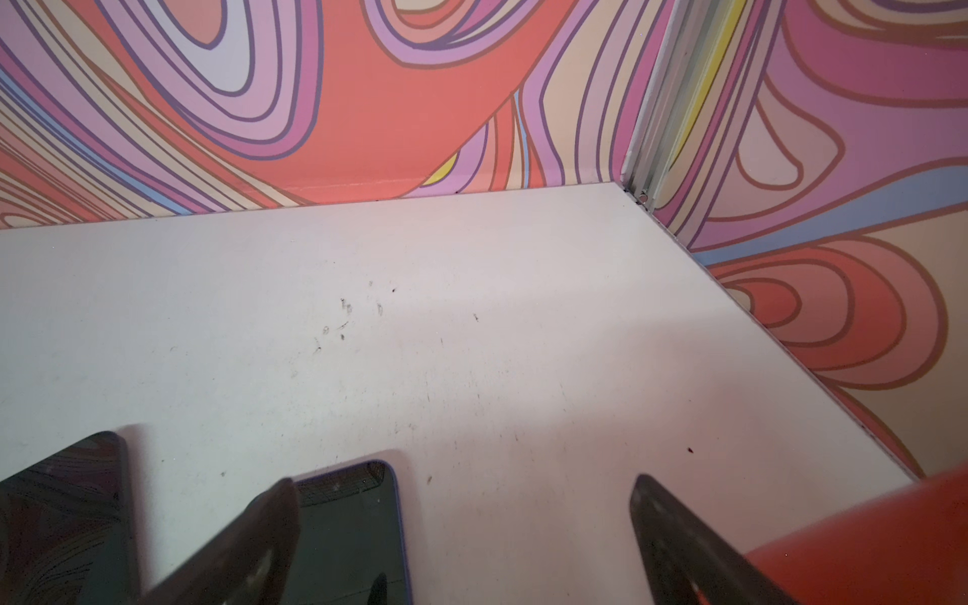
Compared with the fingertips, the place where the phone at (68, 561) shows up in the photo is lower.
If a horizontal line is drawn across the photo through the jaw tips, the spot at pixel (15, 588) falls below it.
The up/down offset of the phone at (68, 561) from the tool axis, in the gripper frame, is 73 millimetres down.
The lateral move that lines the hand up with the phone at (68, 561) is 176 millimetres left.
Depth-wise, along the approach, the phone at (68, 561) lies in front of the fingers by 21 millimetres.
